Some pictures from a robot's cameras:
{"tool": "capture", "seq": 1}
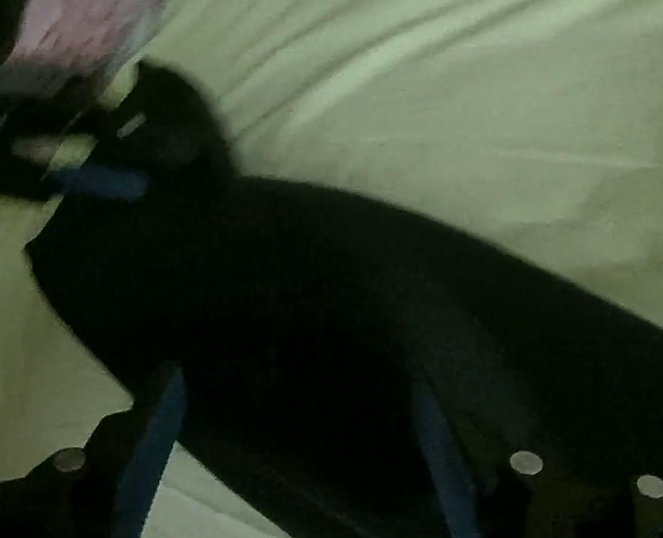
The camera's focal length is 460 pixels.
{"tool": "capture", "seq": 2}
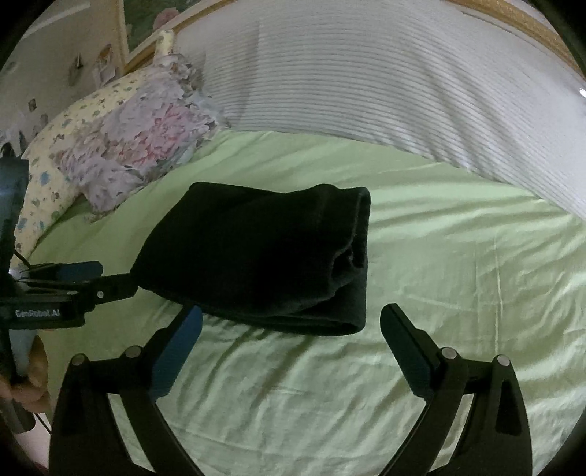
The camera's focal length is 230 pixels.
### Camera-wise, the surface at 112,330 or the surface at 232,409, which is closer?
the surface at 232,409

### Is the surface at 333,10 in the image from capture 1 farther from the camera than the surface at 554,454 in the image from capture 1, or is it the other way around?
the surface at 333,10 in the image from capture 1

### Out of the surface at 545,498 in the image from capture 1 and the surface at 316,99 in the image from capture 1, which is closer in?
the surface at 545,498 in the image from capture 1

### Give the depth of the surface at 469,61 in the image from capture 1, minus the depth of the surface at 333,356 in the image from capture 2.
68 millimetres

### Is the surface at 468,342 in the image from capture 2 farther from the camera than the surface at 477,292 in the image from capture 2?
no

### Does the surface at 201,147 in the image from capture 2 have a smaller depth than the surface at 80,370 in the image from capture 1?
no

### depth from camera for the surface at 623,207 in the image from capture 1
174 millimetres

